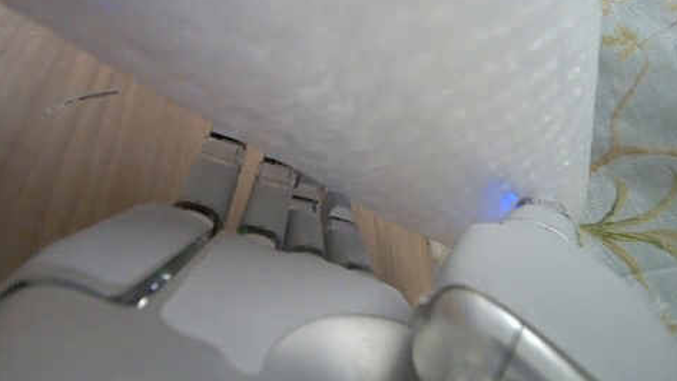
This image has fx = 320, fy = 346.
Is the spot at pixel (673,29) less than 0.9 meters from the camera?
yes

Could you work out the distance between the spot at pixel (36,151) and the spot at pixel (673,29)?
615 millimeters

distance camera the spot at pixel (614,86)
405 millimeters

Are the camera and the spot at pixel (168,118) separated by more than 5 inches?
yes

